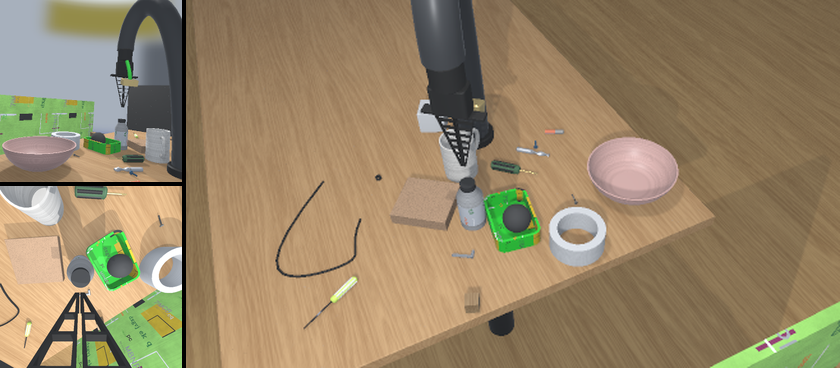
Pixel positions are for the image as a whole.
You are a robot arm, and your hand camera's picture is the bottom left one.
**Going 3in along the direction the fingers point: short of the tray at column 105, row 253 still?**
Yes.

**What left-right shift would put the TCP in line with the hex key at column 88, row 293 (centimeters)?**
Right: 2.5cm.

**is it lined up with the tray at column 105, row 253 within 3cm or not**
No.

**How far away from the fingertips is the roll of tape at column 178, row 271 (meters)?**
0.289m.

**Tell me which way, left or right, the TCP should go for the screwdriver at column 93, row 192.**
Right.

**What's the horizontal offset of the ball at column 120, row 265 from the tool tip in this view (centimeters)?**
Right: 8.3cm.

